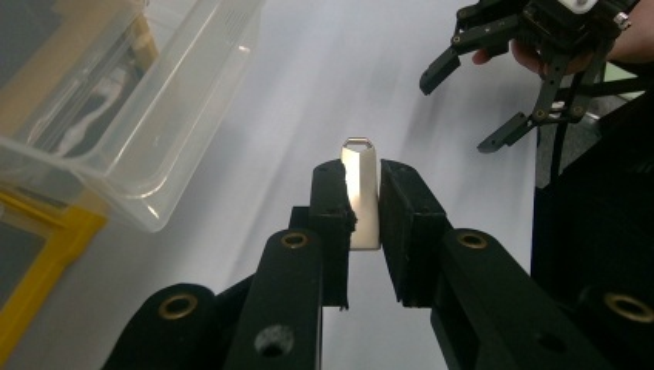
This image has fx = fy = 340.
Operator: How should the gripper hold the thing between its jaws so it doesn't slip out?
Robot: Firmly, by its two long sides
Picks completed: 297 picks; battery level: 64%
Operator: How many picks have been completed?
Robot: 297 picks have been completed.
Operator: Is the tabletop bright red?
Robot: No, it's pale greyish white.
Operator: How far from the camera would you say the point at 114,59 is, in mm?
Robot: 190 mm.
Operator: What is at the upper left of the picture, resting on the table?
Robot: A clear plastic container
Operator: depth from camera for the point at 488,48
Measure in mm.
Robot: 278 mm.
Operator: Determine whether the small metal tag located at 360,198 or the point at 26,302 is closer to the camera.
Robot: The small metal tag located at 360,198.
